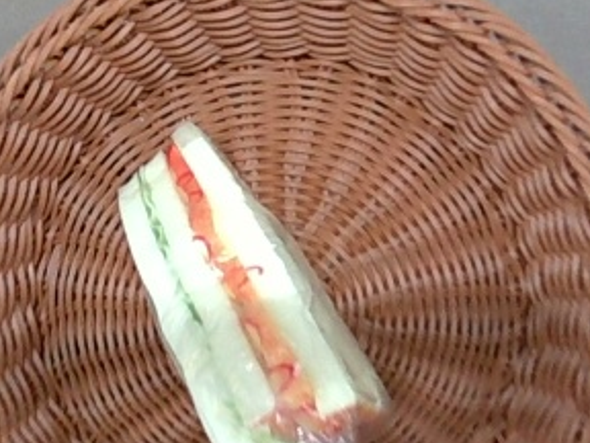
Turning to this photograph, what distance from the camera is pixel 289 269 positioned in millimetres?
275

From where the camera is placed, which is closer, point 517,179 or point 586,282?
point 586,282

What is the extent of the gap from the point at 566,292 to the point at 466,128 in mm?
81

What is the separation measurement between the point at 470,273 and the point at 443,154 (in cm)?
5.4

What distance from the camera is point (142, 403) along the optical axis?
1.184 feet

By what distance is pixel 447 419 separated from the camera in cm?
35.6

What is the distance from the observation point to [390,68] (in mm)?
344

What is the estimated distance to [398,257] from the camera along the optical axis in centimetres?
35.0

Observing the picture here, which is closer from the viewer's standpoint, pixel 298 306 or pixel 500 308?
pixel 298 306

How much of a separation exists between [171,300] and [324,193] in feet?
0.313

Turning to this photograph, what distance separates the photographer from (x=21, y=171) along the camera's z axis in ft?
1.110

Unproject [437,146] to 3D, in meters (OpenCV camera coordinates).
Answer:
(0.062, -0.032, 0.349)

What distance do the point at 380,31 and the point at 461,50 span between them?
35mm

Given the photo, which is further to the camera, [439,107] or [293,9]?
[439,107]

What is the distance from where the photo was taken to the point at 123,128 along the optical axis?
355 mm

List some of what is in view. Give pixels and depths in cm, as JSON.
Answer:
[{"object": "basket", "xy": [498, 171], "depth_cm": 34.4}]

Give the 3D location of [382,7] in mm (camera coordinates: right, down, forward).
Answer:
(33, -80, 309)

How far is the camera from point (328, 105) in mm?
351
